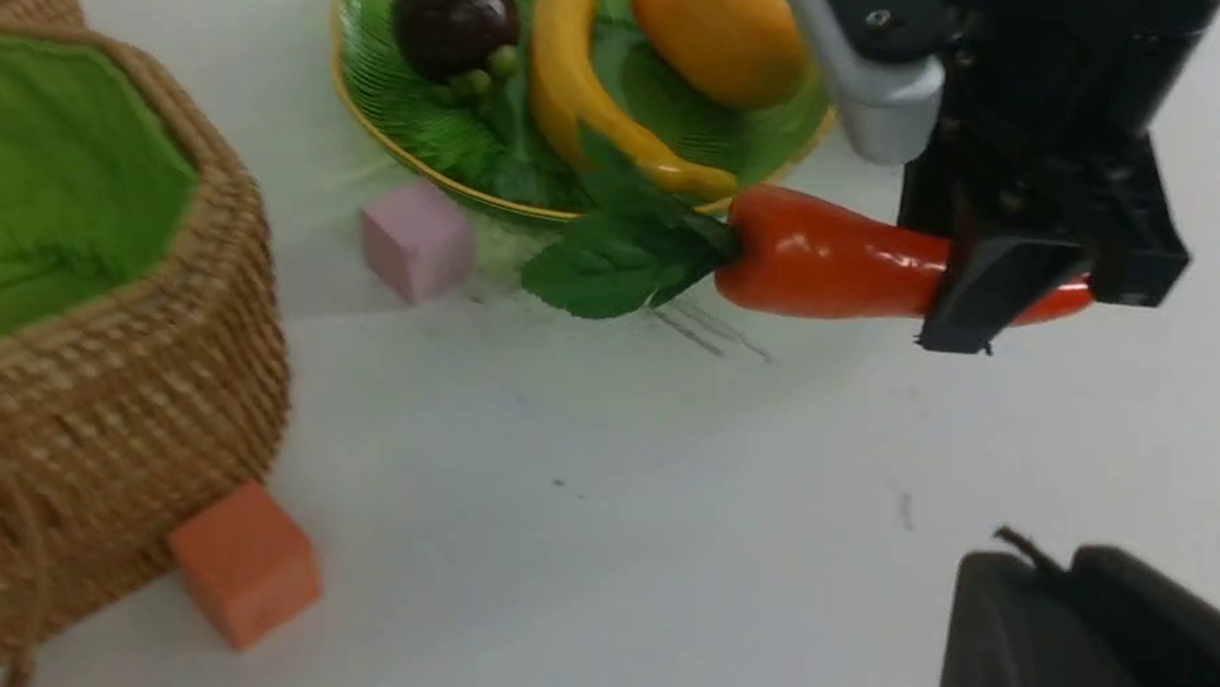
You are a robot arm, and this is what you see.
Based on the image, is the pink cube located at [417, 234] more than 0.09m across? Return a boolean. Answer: false
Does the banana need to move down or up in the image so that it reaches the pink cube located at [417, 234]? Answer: down
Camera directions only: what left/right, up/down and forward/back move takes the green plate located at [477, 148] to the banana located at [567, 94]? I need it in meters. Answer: right 0.043m; up 0.022m; back 0.018m
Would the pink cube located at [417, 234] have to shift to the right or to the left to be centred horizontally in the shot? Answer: right
